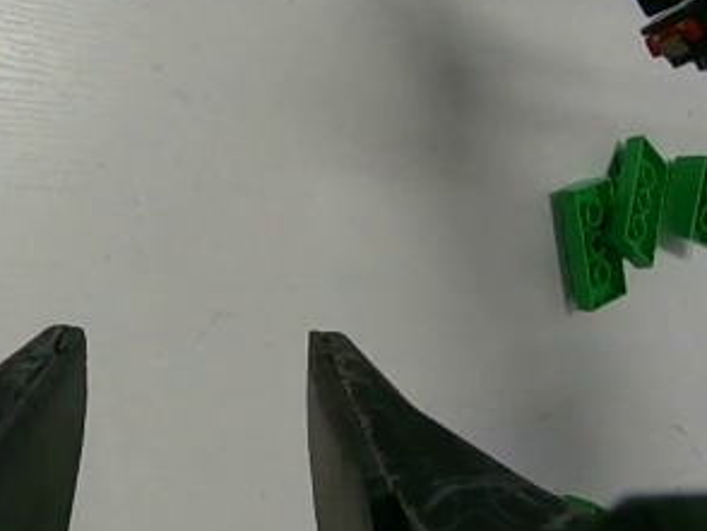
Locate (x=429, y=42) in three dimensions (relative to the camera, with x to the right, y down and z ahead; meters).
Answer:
(0.034, -0.103, 0.441)

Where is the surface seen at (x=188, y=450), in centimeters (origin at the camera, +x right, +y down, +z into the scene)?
(-6.6, 7.4, 37.4)

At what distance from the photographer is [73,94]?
1.101 feet

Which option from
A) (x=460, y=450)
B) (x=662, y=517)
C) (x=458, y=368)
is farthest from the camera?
(x=458, y=368)

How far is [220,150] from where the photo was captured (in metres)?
0.376

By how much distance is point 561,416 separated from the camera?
51.2 cm

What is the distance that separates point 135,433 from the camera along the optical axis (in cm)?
35.9

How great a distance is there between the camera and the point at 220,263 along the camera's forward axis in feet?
1.242

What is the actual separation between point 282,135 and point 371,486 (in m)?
0.318

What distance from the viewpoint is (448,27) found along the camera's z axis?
0.447 m

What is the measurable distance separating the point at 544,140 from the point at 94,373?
0.262 metres

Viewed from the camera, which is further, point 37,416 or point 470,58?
point 470,58

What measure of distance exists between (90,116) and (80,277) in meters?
0.060

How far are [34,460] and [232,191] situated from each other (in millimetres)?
279

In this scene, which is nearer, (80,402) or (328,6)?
(80,402)

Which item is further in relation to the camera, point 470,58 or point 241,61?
point 470,58

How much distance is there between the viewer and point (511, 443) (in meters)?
0.489

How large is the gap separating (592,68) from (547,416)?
0.183 metres

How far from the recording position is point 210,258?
37.6 centimetres

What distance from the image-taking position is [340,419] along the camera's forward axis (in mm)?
107

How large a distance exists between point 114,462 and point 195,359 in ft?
0.169

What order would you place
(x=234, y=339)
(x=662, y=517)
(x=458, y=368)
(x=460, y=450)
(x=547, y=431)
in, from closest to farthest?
(x=662, y=517)
(x=460, y=450)
(x=234, y=339)
(x=458, y=368)
(x=547, y=431)

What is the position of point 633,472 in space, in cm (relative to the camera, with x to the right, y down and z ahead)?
(15.4, 11.5, 55.1)
